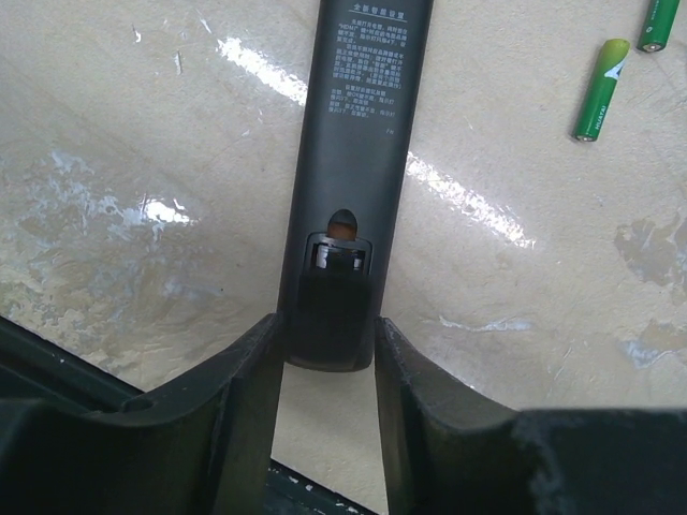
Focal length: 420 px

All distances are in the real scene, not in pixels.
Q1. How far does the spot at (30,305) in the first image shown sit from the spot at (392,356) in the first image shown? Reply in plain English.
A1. Straight-line distance, the spot at (392,356) in the first image shown to the spot at (30,305) in the first image shown: 182 mm.

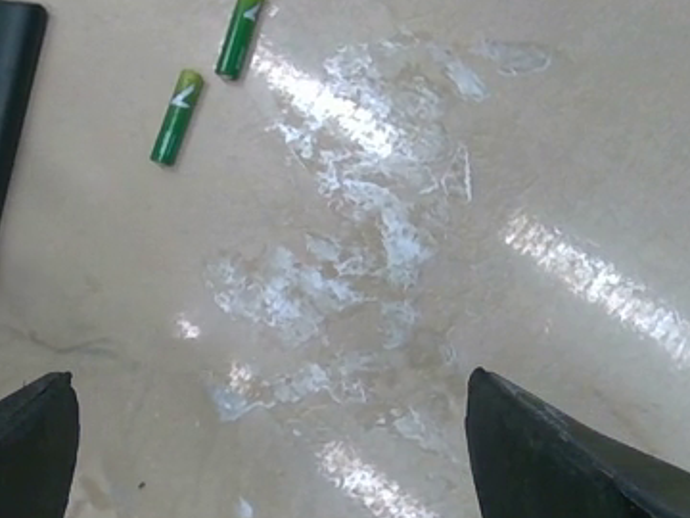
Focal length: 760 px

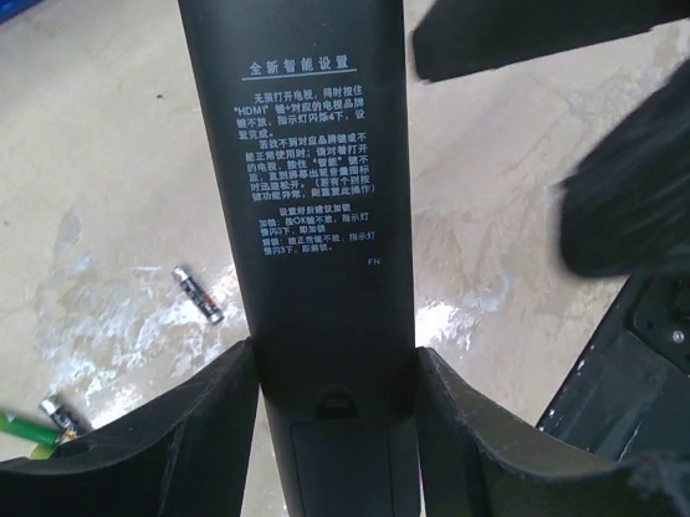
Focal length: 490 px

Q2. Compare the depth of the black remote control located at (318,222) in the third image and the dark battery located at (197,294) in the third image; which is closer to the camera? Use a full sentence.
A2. Comparing how far the black remote control located at (318,222) in the third image and the dark battery located at (197,294) in the third image are from the camera, the nearer is the black remote control.

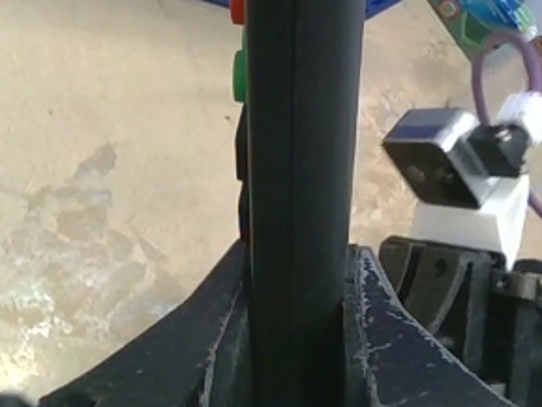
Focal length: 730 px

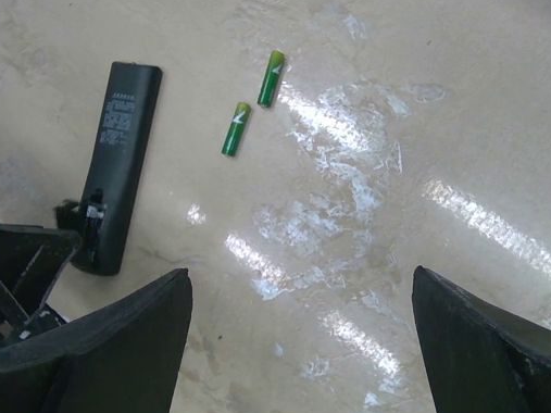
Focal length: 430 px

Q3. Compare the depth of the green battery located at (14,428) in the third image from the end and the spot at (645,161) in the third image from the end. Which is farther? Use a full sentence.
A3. Of the green battery located at (14,428) in the third image from the end and the spot at (645,161) in the third image from the end, the more distant from the viewpoint is the green battery located at (14,428) in the third image from the end.

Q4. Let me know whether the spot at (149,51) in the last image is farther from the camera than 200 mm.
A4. Yes

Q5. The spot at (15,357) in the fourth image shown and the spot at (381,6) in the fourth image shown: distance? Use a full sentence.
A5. The spot at (381,6) in the fourth image shown lies at a distance from the spot at (15,357) in the fourth image shown of about 381 mm.

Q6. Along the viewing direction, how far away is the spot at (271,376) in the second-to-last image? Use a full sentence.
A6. Looking through the camera, the spot at (271,376) in the second-to-last image is about 107 mm away.

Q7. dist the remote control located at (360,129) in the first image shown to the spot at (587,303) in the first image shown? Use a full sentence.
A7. Measured in 3D, the distance from the remote control located at (360,129) in the first image shown to the spot at (587,303) in the first image shown is 139 mm.

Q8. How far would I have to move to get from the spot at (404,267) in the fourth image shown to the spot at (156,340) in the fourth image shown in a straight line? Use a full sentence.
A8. Taking depth into account, the spot at (404,267) in the fourth image shown and the spot at (156,340) in the fourth image shown are 225 mm apart.

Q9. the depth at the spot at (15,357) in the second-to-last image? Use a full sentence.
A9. The z-distance from the camera to the spot at (15,357) in the second-to-last image is 327 mm.

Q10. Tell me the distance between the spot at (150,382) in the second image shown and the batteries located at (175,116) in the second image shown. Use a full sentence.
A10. Taking depth into account, the spot at (150,382) in the second image shown and the batteries located at (175,116) in the second image shown are 120 mm apart.

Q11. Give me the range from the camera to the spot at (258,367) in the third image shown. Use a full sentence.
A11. From the lens, the spot at (258,367) in the third image shown is about 133 mm away.

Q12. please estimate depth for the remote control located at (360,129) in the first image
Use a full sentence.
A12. The range from the camera to the remote control located at (360,129) in the first image is 173 mm.

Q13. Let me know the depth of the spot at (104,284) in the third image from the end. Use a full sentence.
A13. Along the camera's viewing axis, the spot at (104,284) in the third image from the end is 311 mm out.

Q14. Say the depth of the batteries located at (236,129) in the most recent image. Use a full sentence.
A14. The distance from the camera to the batteries located at (236,129) in the most recent image is 344 mm.

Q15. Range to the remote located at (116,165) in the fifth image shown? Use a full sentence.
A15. The remote located at (116,165) in the fifth image shown is at a depth of 369 mm.

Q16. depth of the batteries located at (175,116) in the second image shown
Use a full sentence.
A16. The distance from the camera to the batteries located at (175,116) in the second image shown comes out to 334 mm.

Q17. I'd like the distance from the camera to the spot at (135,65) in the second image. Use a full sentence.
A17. The camera sees the spot at (135,65) in the second image at a depth of 350 mm.

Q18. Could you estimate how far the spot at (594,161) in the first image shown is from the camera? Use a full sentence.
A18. The estimated depth of the spot at (594,161) in the first image shown from the camera is 195 mm.

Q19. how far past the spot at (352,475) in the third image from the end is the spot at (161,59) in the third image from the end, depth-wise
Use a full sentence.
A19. The spot at (161,59) in the third image from the end sits deeper in the scene than the spot at (352,475) in the third image from the end, by 200 mm.

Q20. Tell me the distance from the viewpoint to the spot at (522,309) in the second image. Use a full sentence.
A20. The photo places the spot at (522,309) in the second image at a depth of 306 mm.

